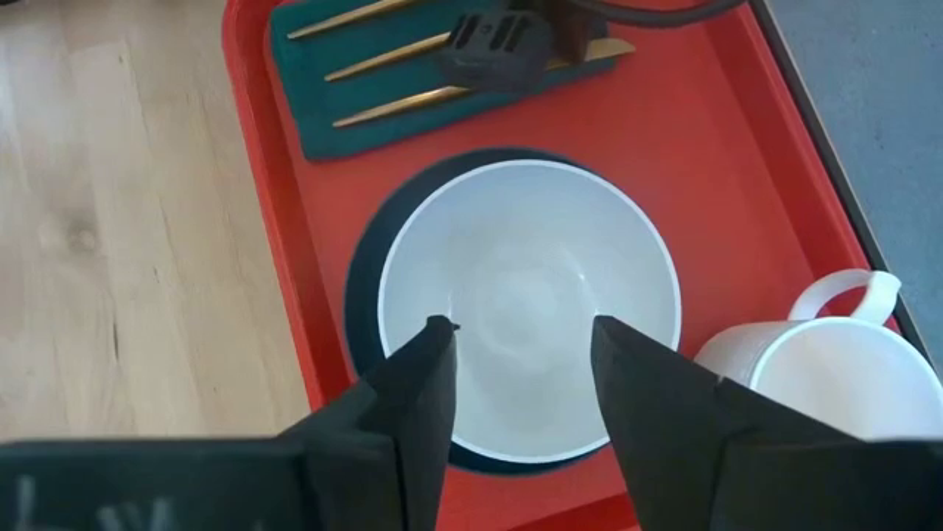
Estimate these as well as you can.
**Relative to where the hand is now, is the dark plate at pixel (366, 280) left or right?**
left

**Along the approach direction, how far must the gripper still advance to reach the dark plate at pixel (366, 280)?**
roughly 181 mm

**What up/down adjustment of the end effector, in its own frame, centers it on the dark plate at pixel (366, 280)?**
down 59 mm

